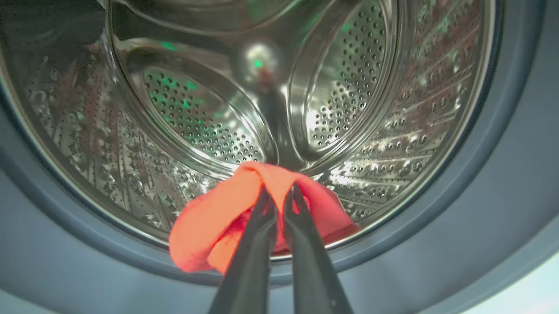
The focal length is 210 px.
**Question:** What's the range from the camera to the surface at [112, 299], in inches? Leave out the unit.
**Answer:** 5.9

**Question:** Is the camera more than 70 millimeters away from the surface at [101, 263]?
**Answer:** Yes.

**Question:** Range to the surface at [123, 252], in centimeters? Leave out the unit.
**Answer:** 18.2

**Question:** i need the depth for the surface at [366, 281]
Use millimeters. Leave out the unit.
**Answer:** 151

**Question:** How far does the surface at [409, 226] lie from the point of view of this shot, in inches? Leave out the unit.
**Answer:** 6.0

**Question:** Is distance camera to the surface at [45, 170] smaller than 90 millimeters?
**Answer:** No.

